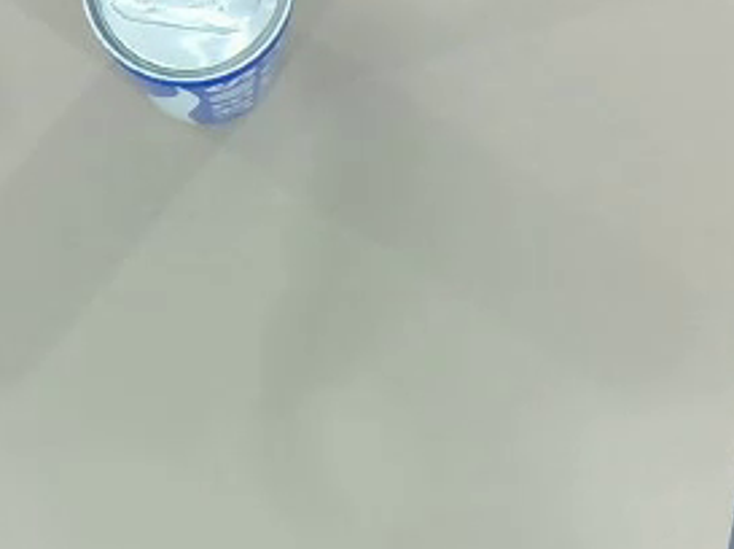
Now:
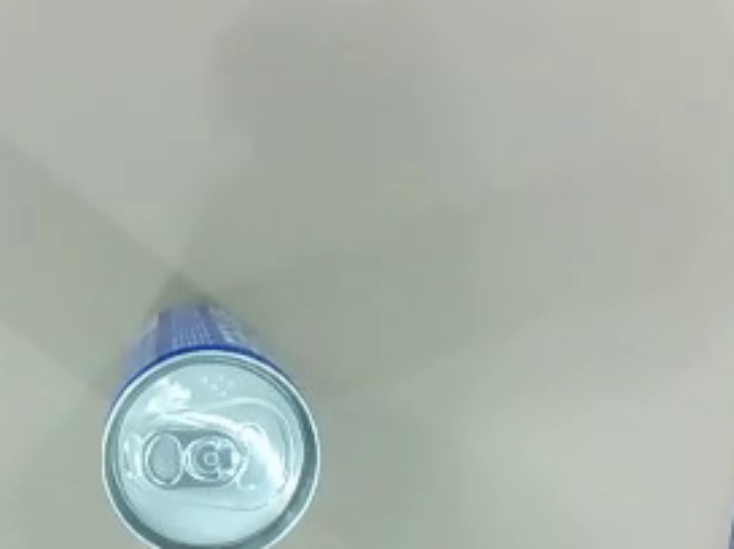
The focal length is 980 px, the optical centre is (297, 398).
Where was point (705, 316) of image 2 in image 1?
[725, 30]
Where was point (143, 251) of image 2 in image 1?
out of view
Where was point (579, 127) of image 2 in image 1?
out of view
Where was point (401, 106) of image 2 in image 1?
out of view
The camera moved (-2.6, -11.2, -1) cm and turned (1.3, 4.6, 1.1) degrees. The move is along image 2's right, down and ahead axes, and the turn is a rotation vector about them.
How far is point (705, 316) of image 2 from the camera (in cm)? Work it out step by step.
Match in image 1: (725, 30)
Lens distortion: too large to triangulate
Depth ~ 38.6 cm
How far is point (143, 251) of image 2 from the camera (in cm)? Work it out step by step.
Match in image 1: out of view, so can't triangulate
Depth ~ 35.1 cm
